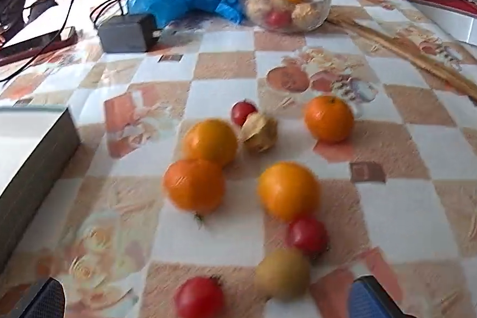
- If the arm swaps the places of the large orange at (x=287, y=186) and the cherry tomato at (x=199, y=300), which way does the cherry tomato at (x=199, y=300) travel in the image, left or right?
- right
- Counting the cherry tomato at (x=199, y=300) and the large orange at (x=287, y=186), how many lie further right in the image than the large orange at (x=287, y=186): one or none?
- none
